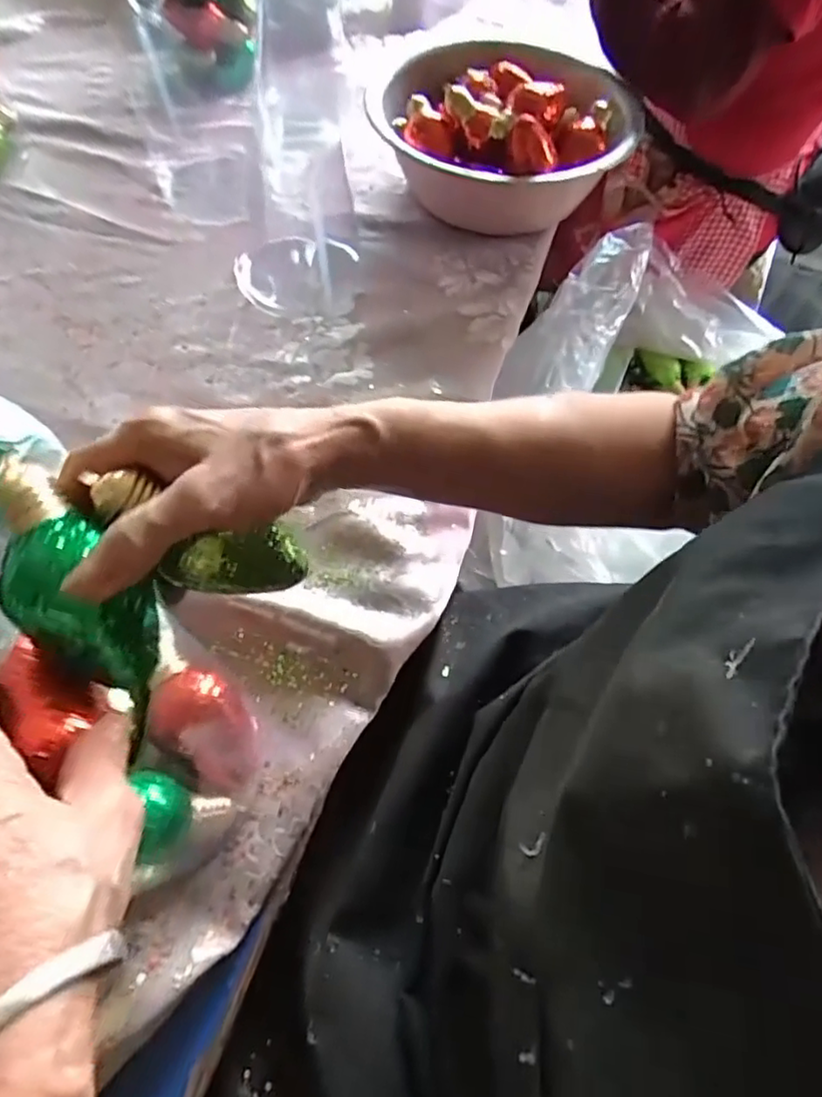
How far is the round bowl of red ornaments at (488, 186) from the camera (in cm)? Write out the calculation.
Opposite edges: (367, 120), (642, 121)
Physical size ≈ 29.8 cm
Size in the image = sqrt((642 - 367)^2 + (121 - 120)^2) = 275 px
Focal length ≈ 630 px
Depth = focal length * physical size / size in the image = 630 * 29.8 / 275 = 68.3 cm
